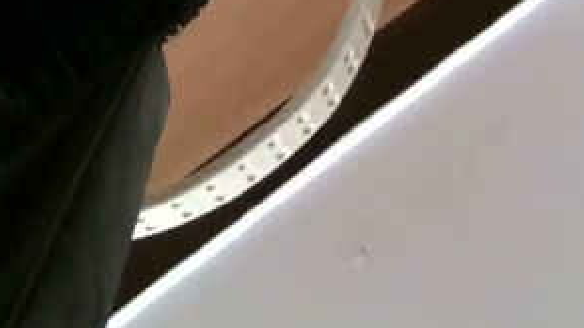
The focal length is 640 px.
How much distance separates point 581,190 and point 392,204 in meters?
0.170

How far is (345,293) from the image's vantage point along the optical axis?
1.956ft

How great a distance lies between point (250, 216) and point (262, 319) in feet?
0.328

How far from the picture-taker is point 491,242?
0.558 metres

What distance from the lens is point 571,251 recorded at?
52.6 centimetres

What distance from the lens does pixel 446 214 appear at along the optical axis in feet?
1.914

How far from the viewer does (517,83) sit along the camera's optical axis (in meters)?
0.605

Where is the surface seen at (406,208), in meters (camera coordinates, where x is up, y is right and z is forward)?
(-0.041, 0.110, 0.600)

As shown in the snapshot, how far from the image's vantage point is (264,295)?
0.633 metres

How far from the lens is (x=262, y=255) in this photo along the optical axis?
65.1 centimetres

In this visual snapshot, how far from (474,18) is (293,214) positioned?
274 millimetres

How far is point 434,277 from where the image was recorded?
566 millimetres

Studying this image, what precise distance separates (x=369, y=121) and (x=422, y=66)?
80 millimetres

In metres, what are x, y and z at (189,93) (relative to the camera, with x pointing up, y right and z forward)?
(0.071, -0.099, 0.644)

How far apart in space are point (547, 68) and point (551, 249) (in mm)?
181

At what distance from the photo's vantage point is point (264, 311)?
627mm

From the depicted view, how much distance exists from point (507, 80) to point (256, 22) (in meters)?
0.253

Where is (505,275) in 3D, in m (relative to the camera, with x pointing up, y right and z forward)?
(-0.095, 0.184, 0.542)
